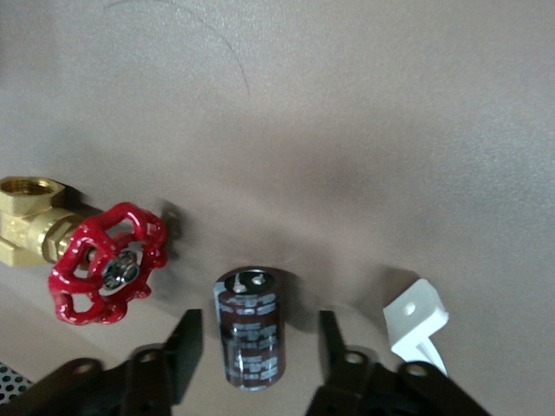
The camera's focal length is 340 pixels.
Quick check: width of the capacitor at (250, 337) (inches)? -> About 1 in.
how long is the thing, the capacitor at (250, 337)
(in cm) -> About 5 cm.
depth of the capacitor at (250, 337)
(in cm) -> About 14 cm.
